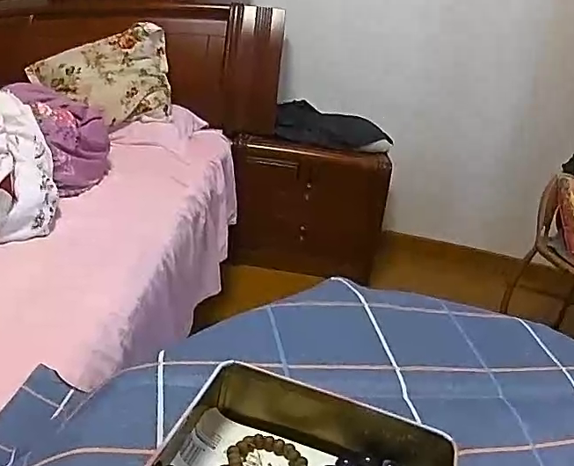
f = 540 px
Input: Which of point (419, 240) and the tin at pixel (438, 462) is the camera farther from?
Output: point (419, 240)
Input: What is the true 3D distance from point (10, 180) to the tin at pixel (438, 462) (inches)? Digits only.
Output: 36.3
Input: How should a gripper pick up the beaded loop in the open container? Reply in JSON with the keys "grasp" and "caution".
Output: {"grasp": "reach in from above and gently pinch a few beads on one side of the loop", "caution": "avoid hitting the container's walls, and do not pull hard, since the string could snap"}
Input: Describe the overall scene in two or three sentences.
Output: This is a bedroom with a bed covered in a pink sheet, next to a dark wooden nightstand with black fabric on top. In the foreground, an open metal container holding a beaded bracelet rests on a blue checked cloth. Part of a chair is visible at the right edge, near a pale wall.
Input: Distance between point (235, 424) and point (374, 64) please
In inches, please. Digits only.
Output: 76.9
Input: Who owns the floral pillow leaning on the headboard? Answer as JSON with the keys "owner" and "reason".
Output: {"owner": null, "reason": "The photo can't show who owns the pillow, so I can't tell."}
